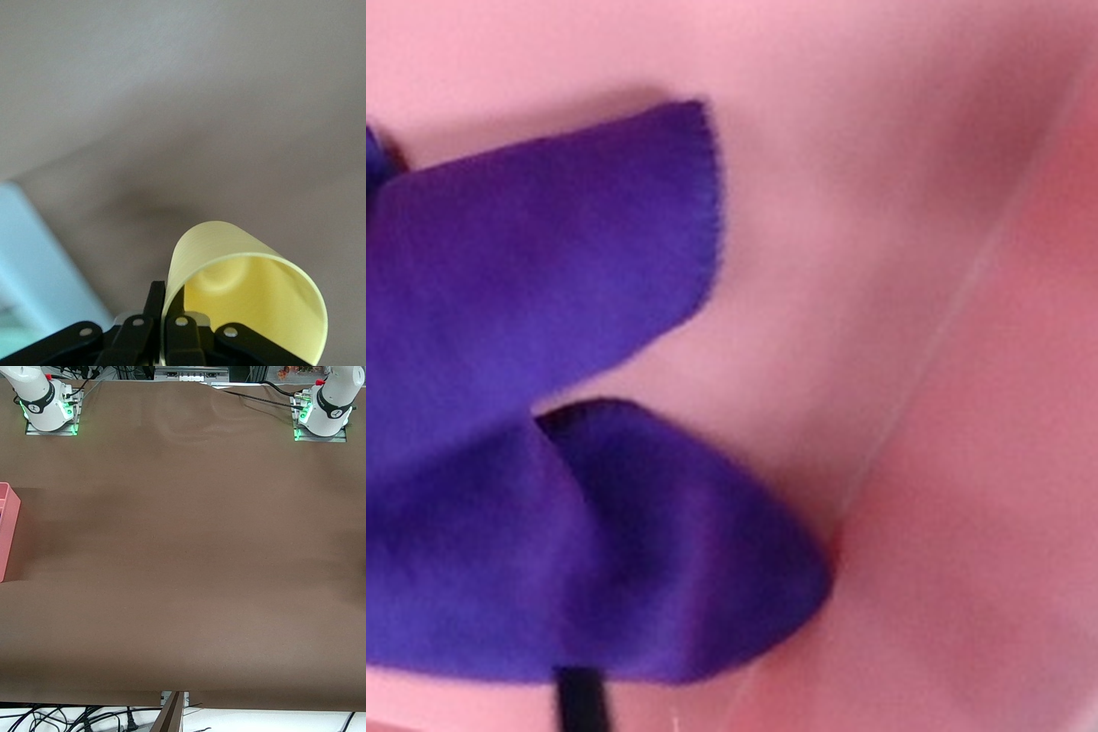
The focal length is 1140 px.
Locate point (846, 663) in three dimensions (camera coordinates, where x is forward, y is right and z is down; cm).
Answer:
(30.0, 2.7, 7.5)

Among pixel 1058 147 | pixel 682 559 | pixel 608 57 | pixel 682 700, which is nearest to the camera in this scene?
pixel 608 57

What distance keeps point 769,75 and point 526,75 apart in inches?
2.12

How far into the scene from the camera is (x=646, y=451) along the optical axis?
29.2 centimetres

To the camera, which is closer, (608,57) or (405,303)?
(405,303)

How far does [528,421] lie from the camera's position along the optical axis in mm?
273

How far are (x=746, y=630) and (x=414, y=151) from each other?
0.503ft

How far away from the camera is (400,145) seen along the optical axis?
9.80 inches

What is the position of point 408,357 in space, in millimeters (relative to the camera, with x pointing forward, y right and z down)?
(220, -64, -2)

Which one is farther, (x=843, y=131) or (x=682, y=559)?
(x=682, y=559)

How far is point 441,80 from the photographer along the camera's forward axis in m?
0.243

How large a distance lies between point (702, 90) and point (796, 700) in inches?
6.57

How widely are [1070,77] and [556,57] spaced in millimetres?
113

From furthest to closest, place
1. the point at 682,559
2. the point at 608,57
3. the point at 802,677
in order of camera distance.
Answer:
the point at 802,677, the point at 682,559, the point at 608,57

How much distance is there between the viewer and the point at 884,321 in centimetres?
29.2

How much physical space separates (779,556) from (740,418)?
0.039m

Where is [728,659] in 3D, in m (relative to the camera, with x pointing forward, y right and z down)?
(0.316, -0.002, 0.079)

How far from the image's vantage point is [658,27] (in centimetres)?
24.5

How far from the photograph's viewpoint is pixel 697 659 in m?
0.308

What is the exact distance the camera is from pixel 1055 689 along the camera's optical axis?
22.9 centimetres

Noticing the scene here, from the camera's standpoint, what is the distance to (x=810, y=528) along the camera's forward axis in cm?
31.9

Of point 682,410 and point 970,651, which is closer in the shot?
point 970,651

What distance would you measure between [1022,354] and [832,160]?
6.0 cm
